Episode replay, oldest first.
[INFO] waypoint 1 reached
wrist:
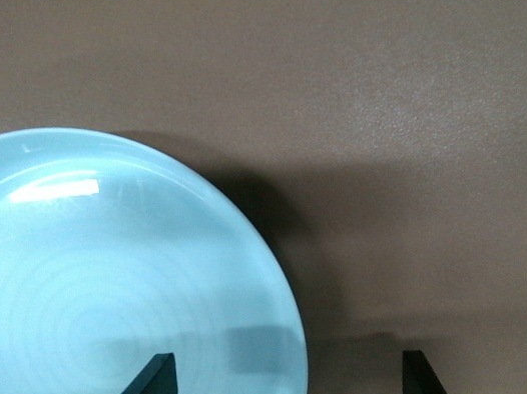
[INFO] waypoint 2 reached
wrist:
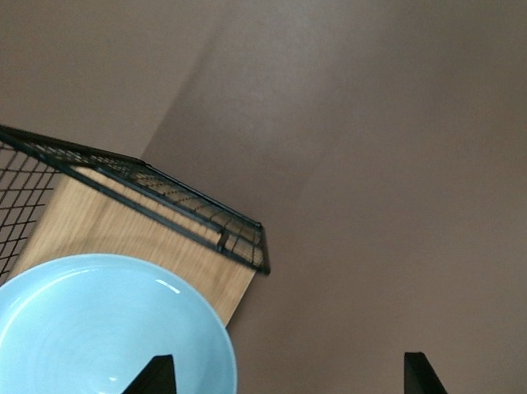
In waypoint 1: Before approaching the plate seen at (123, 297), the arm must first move 7.3 cm to the left and 2.4 cm up.
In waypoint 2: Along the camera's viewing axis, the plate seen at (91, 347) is 27.1 cm out.
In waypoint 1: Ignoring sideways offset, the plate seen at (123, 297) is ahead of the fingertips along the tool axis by 0.9 cm.
